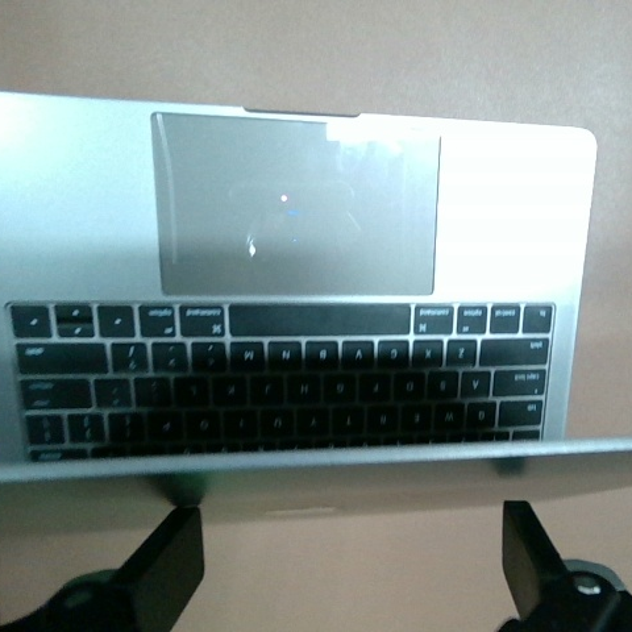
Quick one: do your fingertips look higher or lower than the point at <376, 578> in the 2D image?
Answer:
The fingertips are higher in the 2D image.
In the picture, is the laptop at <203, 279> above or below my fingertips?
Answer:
The laptop at <203, 279> appears above the fingertips in the picture.
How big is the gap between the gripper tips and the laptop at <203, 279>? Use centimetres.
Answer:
That's about 14.3 centimetres.
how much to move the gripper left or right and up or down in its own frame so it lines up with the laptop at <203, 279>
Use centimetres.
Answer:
The gripper should go 8.0 centimetres to the left and 7.5 centimetres up.
